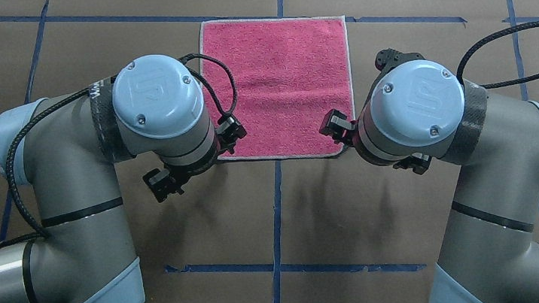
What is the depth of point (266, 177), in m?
0.800
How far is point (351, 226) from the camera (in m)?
0.781
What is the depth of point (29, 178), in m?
0.493
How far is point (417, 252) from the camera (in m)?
0.766
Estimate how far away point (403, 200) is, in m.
0.790
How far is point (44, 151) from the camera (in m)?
0.483
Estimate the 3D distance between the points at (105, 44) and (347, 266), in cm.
52.6
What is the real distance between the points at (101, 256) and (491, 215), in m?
0.354
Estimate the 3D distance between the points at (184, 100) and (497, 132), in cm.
28.4
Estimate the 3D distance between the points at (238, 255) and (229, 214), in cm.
6.0
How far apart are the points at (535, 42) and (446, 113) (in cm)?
52.2
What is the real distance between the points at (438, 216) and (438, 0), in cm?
36.7
